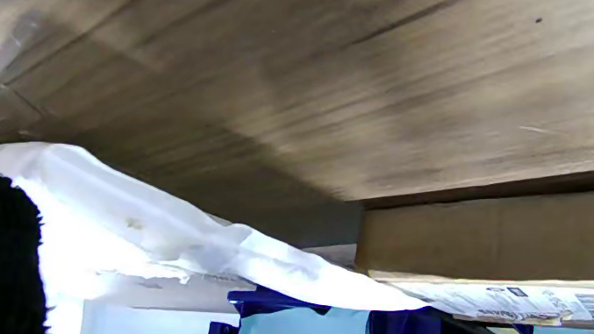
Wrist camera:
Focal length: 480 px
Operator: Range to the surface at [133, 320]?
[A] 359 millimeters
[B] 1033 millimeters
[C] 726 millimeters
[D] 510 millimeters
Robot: B
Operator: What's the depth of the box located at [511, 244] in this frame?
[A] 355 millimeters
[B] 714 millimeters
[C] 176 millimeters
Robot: C
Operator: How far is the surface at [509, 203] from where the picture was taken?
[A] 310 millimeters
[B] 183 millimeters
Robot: B
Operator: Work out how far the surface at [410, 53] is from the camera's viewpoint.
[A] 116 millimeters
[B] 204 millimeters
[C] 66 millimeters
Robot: A
